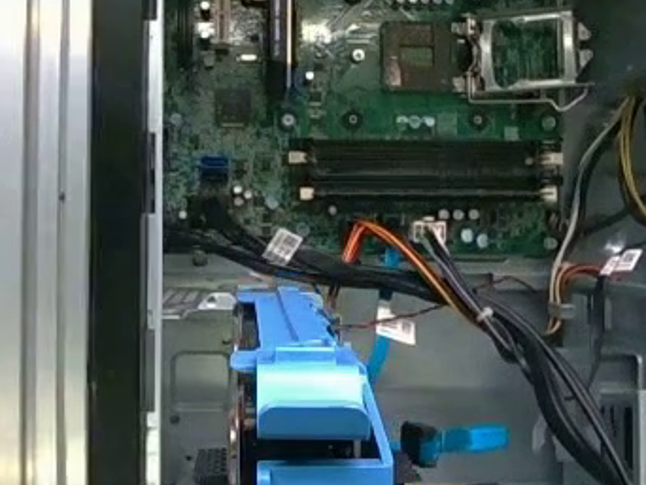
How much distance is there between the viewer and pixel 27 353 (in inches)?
17.56

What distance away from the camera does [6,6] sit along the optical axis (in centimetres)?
43.9

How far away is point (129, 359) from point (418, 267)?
0.172 meters

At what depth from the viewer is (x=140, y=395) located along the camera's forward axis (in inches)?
11.11

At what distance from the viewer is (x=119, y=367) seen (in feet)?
0.917

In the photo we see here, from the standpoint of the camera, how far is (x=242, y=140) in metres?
0.437

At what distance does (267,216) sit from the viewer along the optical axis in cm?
43.9

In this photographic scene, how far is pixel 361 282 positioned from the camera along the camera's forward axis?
39.2 centimetres

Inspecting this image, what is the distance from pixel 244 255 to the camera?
380 millimetres

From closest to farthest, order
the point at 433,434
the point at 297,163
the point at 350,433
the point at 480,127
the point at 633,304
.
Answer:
the point at 350,433
the point at 433,434
the point at 633,304
the point at 297,163
the point at 480,127

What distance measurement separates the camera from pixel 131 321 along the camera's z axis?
0.280 m

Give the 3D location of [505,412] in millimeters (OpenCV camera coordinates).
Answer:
(108, 101, 469)

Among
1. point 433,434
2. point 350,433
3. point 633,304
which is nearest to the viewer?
point 350,433

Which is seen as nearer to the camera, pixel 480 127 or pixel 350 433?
pixel 350 433

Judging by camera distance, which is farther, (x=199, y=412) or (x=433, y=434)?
(x=199, y=412)

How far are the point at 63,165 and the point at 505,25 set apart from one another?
0.280 metres

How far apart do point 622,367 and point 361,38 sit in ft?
0.747

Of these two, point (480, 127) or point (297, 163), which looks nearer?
point (297, 163)

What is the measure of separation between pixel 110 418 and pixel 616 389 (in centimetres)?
25.2

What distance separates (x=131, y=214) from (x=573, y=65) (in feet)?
0.921

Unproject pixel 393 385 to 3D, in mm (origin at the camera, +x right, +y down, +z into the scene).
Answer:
(41, 86, 464)

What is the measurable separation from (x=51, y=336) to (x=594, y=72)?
35.2cm

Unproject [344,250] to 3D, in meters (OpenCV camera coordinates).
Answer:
(0.011, 0.004, 0.405)
